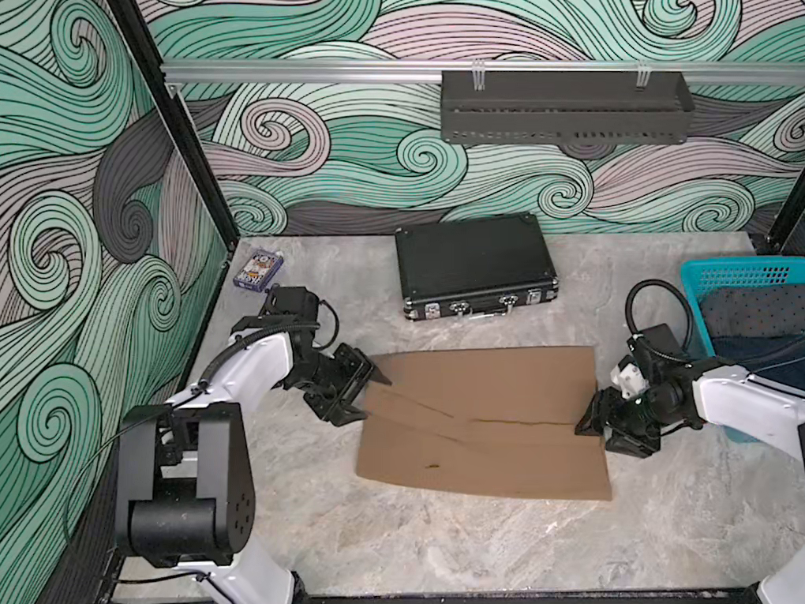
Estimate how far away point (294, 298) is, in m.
0.775
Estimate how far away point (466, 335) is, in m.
1.081
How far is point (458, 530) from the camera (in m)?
0.850
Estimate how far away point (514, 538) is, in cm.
84.2
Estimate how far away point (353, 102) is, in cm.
105.0
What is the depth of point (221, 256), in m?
1.252
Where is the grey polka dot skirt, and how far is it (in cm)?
(773, 309), 103.0 cm
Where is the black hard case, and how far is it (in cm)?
(466, 267), 112.9 cm
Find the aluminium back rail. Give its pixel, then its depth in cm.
(176, 71), 96.7 cm
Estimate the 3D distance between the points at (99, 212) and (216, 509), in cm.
60.2
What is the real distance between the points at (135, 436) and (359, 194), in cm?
81.6
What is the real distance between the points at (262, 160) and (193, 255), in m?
0.231
